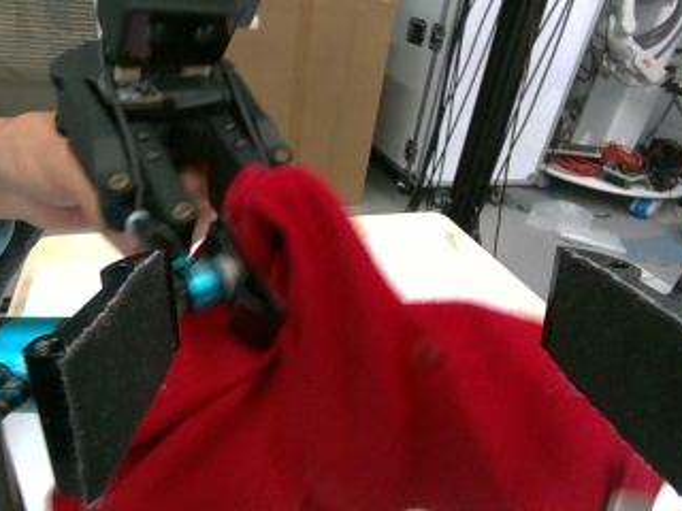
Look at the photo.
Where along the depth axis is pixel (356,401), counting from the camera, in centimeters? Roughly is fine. About 13 centimeters.
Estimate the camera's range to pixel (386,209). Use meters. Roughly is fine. About 2.13 meters.
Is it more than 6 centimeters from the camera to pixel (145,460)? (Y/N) Y.
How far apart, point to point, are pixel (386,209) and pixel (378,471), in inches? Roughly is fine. The distance is about 80 inches.
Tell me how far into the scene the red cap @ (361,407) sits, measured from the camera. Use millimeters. 128 millimeters.
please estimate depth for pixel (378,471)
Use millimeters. The depth is 128 millimeters.
